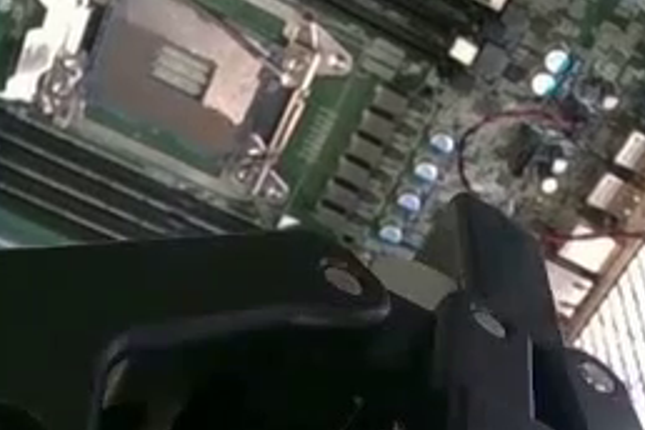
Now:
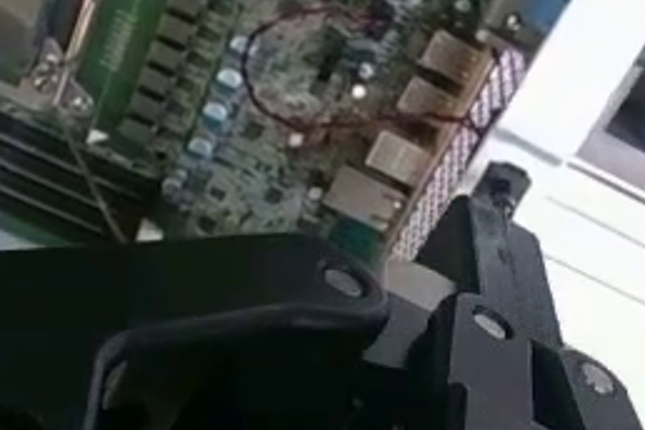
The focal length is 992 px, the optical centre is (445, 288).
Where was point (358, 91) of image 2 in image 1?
[549, 184]
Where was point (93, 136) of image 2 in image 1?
[285, 221]
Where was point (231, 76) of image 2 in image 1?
[427, 169]
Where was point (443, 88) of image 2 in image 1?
[632, 184]
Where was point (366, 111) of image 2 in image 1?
[550, 201]
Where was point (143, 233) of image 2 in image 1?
hidden
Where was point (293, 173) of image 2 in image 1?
hidden
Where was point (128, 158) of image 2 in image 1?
hidden
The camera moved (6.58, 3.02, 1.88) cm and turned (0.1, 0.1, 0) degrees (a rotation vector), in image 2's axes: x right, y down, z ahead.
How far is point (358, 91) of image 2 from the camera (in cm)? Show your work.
Match in image 1: (549, 184)
Lens distortion: small
Without the rotation = (549, 184) rotated by (-0.1, -0.1, 0) degrees = (547, 186)
Parallax in x = 547 - 358 = 189 px
Pixels from centre = 547 - 445 = 102 px
Depth = (focal length · move right - pixels from centre · move ahead) / parallax = (992 · 6.58 - 102 · 1.88) / 189 = (6527.36 - 191.76) / 189 = 6335.6 / 189 = 33.5 cm
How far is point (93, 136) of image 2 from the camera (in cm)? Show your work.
Match in image 1: (285, 221)
Lens distortion: small
Without the rotation = (285, 221) rotated by (-0.1, -0.1, 0) degrees = (283, 223)
Parallax in x = 283 - 93 = 190 px
Pixels from centre = 283 - 445 = -162 px
Depth = (focal length · move right - pixels from centre · move ahead) / parallax = (992 · 6.58 - (-162) · 1.88) / 190 = (6527.36 - (-304.56)) / 190 = 6831.92 / 190 = 36.0 cm
